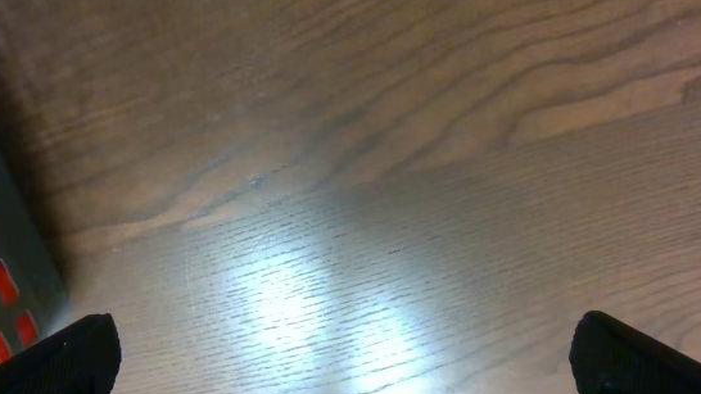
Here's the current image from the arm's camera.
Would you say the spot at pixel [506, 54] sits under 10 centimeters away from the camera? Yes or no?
no
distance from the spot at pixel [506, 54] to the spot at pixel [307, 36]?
11.7 centimeters
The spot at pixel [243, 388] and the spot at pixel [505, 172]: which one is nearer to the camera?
the spot at pixel [505, 172]
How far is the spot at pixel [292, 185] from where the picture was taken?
27.3 centimeters
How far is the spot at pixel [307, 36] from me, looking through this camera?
24.4 centimeters
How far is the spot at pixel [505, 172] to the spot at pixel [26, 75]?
30.8 centimeters
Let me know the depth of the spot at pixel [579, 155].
25.8 centimeters
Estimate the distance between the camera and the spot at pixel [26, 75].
25.8 centimeters
